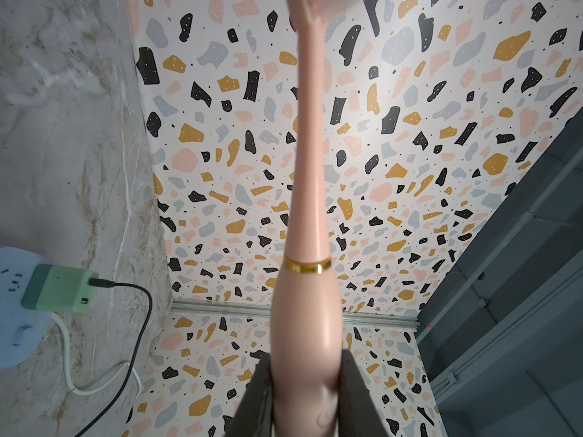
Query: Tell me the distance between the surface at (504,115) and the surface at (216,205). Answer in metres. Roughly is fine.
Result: approx. 0.72 m
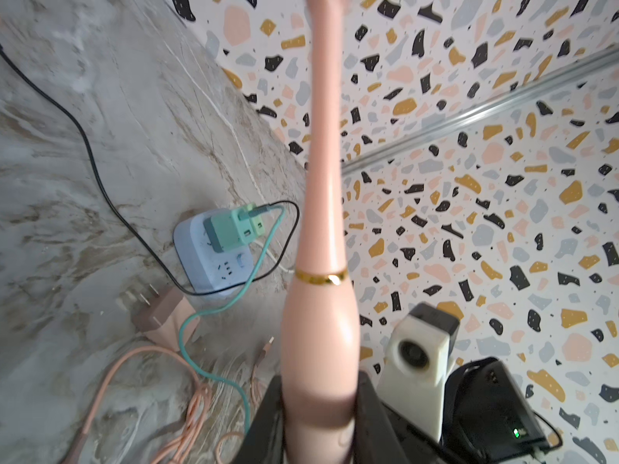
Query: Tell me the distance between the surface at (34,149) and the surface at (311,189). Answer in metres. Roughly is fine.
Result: approx. 0.26 m
